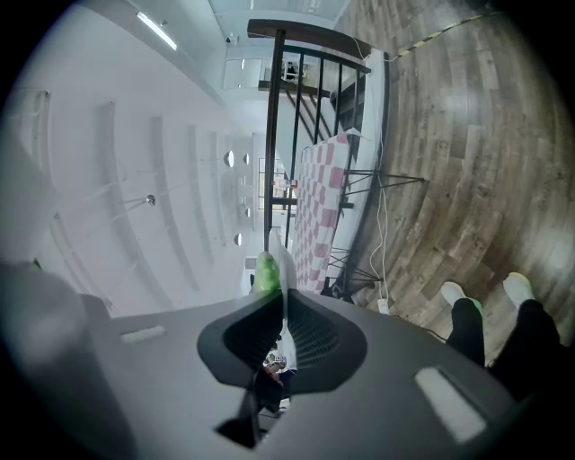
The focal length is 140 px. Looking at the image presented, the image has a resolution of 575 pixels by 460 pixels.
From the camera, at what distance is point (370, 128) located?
1.120 metres

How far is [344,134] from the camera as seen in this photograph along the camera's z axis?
0.441 m

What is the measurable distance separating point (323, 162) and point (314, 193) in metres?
0.184

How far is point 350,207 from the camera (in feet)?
4.830

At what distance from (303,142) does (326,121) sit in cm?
60.4

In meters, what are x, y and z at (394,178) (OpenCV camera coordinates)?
(0.909, -0.415, 0.961)

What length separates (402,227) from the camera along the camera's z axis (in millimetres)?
922

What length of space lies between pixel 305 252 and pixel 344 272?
94.8 cm

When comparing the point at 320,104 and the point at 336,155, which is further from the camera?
the point at 320,104

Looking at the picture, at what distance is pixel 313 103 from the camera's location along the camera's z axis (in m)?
1.984

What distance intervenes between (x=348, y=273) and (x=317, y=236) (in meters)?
1.187

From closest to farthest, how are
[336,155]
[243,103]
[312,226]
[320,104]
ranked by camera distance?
[336,155] → [312,226] → [320,104] → [243,103]

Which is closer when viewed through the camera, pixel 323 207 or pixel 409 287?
pixel 323 207

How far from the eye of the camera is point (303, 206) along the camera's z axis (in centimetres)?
99.4

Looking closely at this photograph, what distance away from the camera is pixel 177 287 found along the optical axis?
3.121 meters

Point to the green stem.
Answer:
(263, 271)

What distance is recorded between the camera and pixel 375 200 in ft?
3.971

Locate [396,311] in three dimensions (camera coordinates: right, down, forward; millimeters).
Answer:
(922, 724, 874)

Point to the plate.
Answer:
(281, 259)
